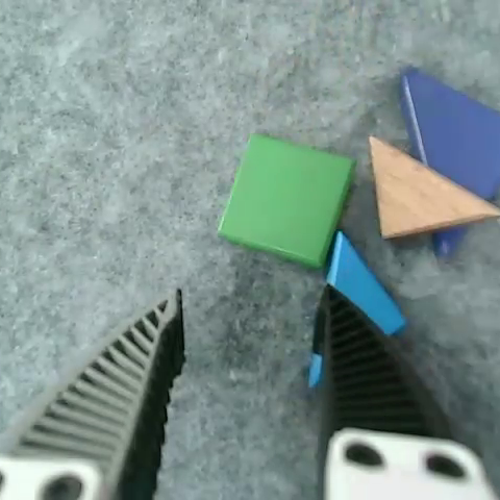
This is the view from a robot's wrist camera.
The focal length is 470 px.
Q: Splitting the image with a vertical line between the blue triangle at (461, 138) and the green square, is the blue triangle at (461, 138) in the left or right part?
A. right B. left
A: A. right
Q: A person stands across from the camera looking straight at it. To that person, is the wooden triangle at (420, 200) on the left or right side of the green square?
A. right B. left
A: B. left
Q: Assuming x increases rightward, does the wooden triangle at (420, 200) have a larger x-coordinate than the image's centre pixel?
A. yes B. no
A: A. yes
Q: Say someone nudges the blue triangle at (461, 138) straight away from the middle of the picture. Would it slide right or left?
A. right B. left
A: A. right
